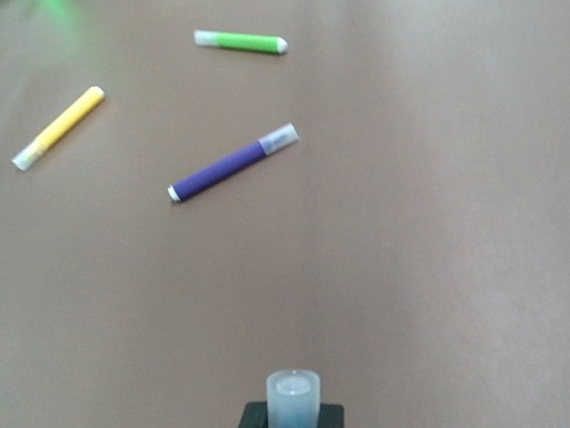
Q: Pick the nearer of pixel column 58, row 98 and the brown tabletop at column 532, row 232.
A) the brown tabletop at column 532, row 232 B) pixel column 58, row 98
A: A)
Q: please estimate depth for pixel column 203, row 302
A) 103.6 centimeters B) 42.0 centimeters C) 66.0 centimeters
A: B)
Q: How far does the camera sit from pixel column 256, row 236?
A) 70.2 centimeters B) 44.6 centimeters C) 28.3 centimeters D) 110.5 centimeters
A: B)
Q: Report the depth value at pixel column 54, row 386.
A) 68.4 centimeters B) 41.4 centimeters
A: B)
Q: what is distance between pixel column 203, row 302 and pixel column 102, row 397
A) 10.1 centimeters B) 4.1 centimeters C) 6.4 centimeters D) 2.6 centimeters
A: A)
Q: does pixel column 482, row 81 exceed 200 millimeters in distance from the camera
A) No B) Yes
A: B)
